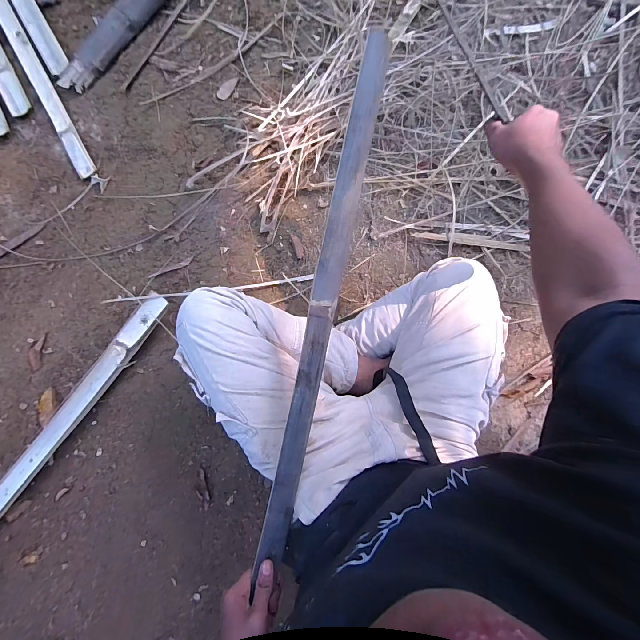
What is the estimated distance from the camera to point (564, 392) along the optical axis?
0.249 metres

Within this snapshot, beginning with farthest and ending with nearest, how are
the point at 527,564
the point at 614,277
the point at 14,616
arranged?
the point at 14,616 > the point at 614,277 > the point at 527,564

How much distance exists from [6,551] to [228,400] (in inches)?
28.53

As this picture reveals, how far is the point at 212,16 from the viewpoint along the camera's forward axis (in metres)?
0.854

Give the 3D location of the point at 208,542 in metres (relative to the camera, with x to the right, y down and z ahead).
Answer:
(-0.251, 0.502, 0.739)

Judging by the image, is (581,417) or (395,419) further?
(395,419)

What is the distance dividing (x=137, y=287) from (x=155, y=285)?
0.153 feet

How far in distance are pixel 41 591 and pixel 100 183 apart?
0.969 metres

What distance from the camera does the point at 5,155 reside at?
2.810 feet

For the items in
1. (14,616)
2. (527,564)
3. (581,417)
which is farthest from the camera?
(14,616)

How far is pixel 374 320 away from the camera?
2.201 feet

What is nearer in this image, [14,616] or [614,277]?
[614,277]

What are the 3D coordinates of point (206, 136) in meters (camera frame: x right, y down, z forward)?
(-0.284, -0.461, 0.824)

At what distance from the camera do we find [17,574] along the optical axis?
737 millimetres

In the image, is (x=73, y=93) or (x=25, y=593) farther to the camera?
(x=73, y=93)

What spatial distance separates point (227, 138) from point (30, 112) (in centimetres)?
54.1

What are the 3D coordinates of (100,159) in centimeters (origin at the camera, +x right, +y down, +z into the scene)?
(-56.3, -41.2, 84.0)

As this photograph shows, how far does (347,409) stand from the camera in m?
0.536

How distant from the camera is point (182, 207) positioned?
81.5cm

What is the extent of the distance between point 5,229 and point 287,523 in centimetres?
98.9

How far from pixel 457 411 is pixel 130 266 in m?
0.793

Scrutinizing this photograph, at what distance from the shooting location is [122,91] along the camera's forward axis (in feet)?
2.796

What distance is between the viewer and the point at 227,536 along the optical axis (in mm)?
736
